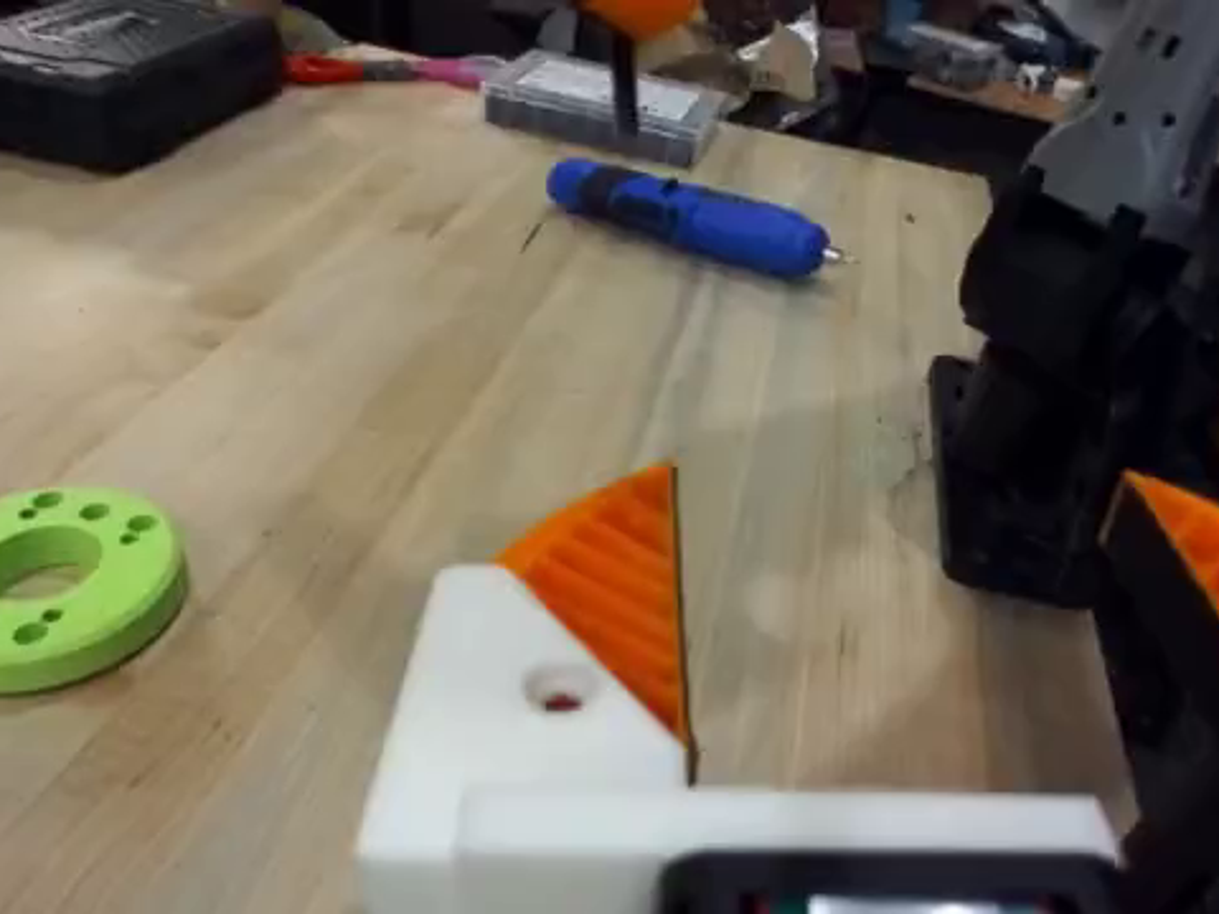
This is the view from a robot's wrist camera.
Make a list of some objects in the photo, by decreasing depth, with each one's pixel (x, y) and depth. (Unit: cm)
red scissors: [303, 69], 80.0 cm
clear plastic case: [544, 92], 78.8 cm
blue electric screwdriver: [732, 229], 63.0 cm

